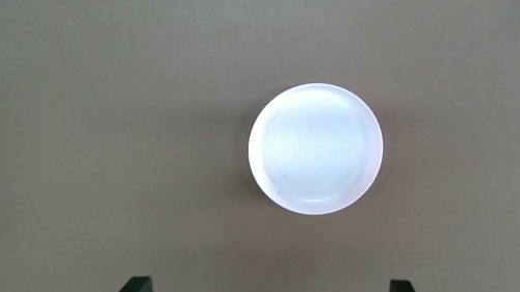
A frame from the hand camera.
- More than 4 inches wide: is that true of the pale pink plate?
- Yep
